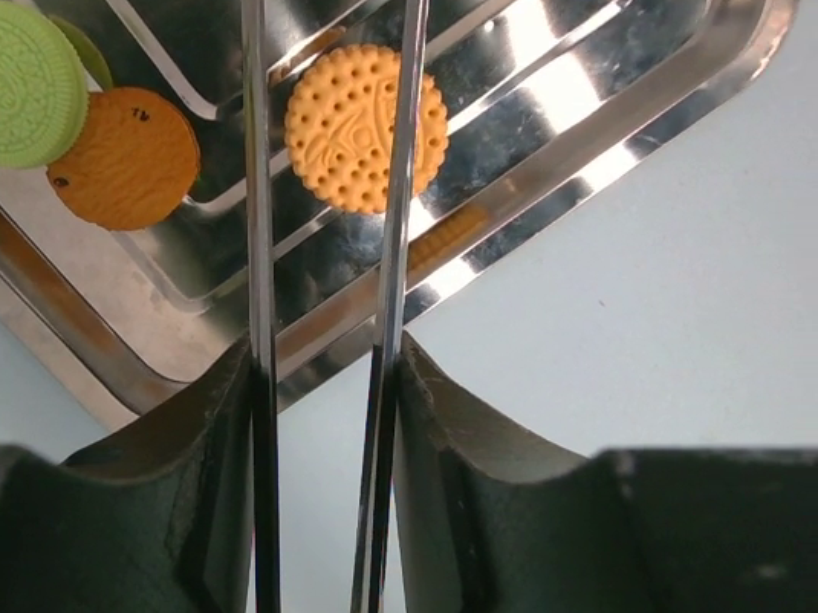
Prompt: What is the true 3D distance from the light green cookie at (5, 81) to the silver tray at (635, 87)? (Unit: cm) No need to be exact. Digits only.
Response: 19

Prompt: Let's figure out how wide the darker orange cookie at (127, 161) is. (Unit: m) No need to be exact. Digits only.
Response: 0.03

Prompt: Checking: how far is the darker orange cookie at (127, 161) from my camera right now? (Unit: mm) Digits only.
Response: 174

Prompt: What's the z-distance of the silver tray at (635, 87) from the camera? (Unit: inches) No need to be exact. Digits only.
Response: 7

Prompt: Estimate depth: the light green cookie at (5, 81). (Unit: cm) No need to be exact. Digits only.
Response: 16

